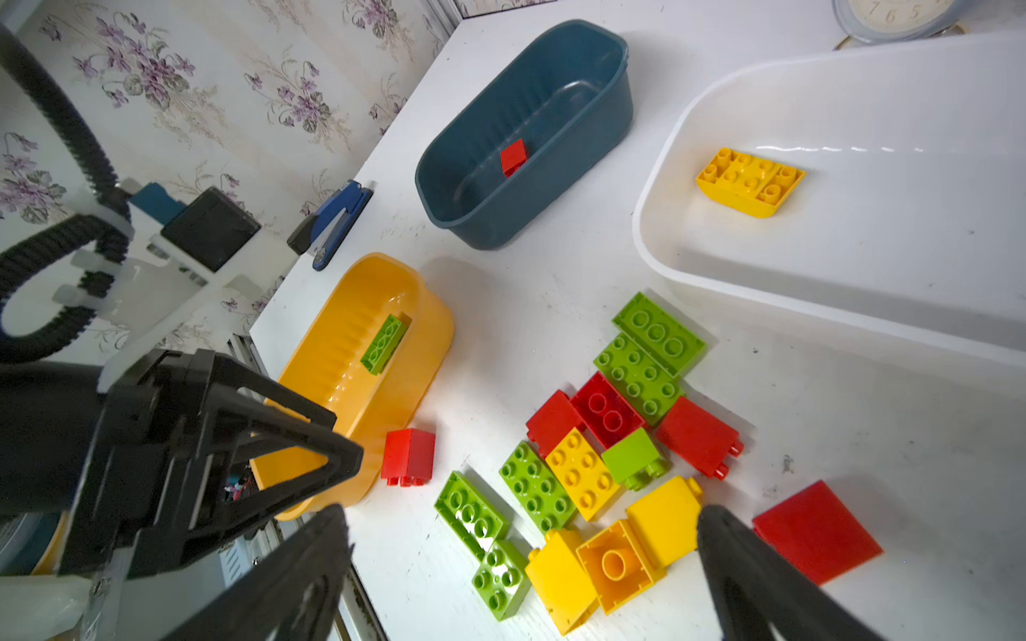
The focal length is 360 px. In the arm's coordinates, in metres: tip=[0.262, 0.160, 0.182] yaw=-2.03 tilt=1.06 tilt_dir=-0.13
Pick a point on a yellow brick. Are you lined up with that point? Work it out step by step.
Yellow brick: at (664, 515)
Where the gripper would land if it went straight down: (641, 525)
Error right in the picture ~ 0.013 m
Error up in the picture ~ 0.005 m
Picture right, in the arm's axes = (cos(yaw), sin(yaw)) = (cos(-2.03), sin(-2.03)) = (-0.443, -0.896)
Picture up, in the arm's axes = (-sin(yaw), cos(yaw)) = (0.896, -0.443)
Move = error right * picture right + error up * picture up = 0.013 * (-0.443, -0.896) + 0.005 * (0.896, -0.443) = (-0.001, -0.014) m
Target = tip + move = (0.262, 0.160) + (-0.001, -0.014) = (0.261, 0.146) m
Distance to move = sqrt((-0.001)**2 + (-0.014)**2) = 0.014 m
Lined up (within 0.02 m)? 0.014 < 0.02, so yes
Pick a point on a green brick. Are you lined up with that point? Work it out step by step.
Green brick: at (525, 473)
Where the gripper would land if it went straight down: (641, 525)
Error right in the picture ~ -0.086 m
Error up in the picture ~ 0.034 m
Picture right, in the arm's axes = (cos(yaw), sin(yaw)) = (cos(-2.03), sin(-2.03)) = (-0.443, -0.896)
Picture up, in the arm's axes = (-sin(yaw), cos(yaw)) = (0.896, -0.443)
Move = error right * picture right + error up * picture up = -0.086 * (-0.443, -0.896) + 0.034 * (0.896, -0.443) = (0.069, 0.062) m
Target = tip + move = (0.262, 0.160) + (0.069, 0.062) = (0.331, 0.222) m
Distance to move = sqrt(0.069**2 + 0.062**2) = 0.093 m
Lined up (within 0.02 m)? 0.093 >= 0.02, so no
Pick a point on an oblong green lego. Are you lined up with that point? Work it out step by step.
Oblong green lego: at (636, 375)
Where the gripper would land if it went straight down: (641, 525)
Error right in the picture ~ 0.007 m
Error up in the picture ~ 0.090 m
Picture right, in the arm's axes = (cos(yaw), sin(yaw)) = (cos(-2.03), sin(-2.03)) = (-0.443, -0.896)
Picture up, in the arm's axes = (-sin(yaw), cos(yaw)) = (0.896, -0.443)
Move = error right * picture right + error up * picture up = 0.007 * (-0.443, -0.896) + 0.090 * (0.896, -0.443) = (0.078, -0.046) m
Target = tip + move = (0.262, 0.160) + (0.078, -0.046) = (0.340, 0.114) m
Distance to move = sqrt(0.078**2 + (-0.046)**2) = 0.091 m
Lined up (within 0.02 m)? 0.091 >= 0.02, so no
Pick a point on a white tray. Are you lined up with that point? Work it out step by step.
White tray: at (881, 268)
Where the gripper would land if it went straight down: (641, 525)
Error right in the picture ~ 0.159 m
Error up in the picture ~ 0.129 m
Picture right, in the arm's axes = (cos(yaw), sin(yaw)) = (cos(-2.03), sin(-2.03)) = (-0.443, -0.896)
Picture up, in the arm's axes = (-sin(yaw), cos(yaw)) = (0.896, -0.443)
Move = error right * picture right + error up * picture up = 0.159 * (-0.443, -0.896) + 0.129 * (0.896, -0.443) = (0.045, -0.200) m
Target = tip + move = (0.262, 0.160) + (0.045, -0.200) = (0.307, -0.040) m
Distance to move = sqrt(0.045**2 + (-0.200)**2) = 0.205 m
Lined up (within 0.02 m)? 0.205 >= 0.02, so no
